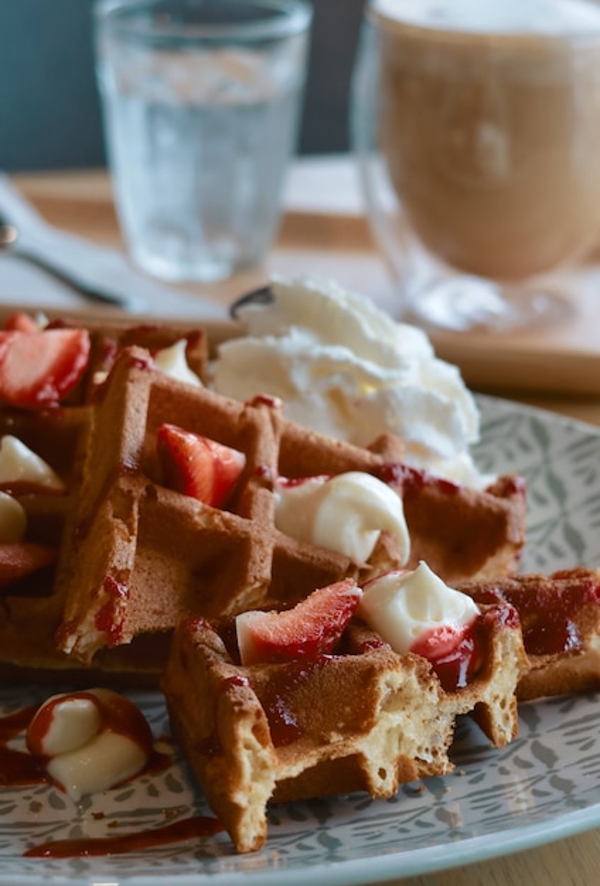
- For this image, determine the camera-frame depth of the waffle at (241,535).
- Around 48.6 cm.
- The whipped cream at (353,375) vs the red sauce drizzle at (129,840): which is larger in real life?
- The whipped cream.
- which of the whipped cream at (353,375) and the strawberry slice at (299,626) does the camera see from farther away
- The whipped cream.
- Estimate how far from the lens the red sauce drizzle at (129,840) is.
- Around 44.2 cm.
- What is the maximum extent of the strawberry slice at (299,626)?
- Around 2.9 cm.
